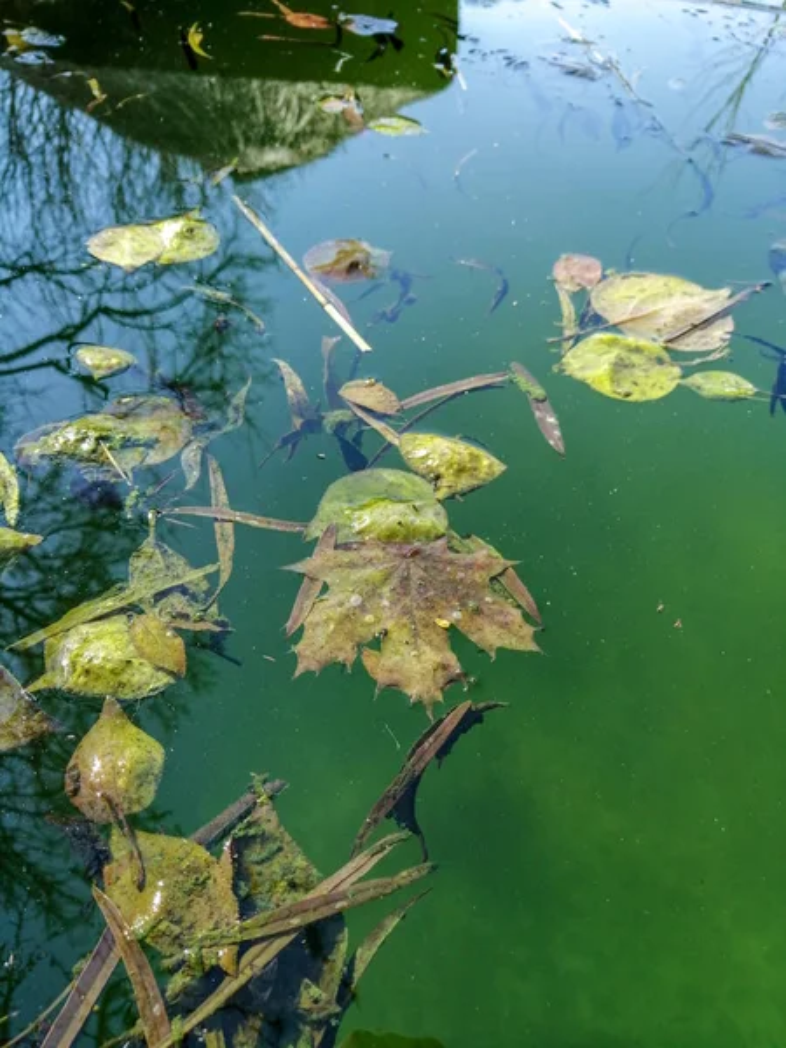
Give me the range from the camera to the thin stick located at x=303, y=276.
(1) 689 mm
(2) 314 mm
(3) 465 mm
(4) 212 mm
(1) 689 mm
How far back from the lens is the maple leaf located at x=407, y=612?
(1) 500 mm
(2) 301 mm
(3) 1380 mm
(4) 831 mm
(1) 500 mm
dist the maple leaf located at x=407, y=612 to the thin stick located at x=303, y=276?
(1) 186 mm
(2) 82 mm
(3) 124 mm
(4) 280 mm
(4) 280 mm
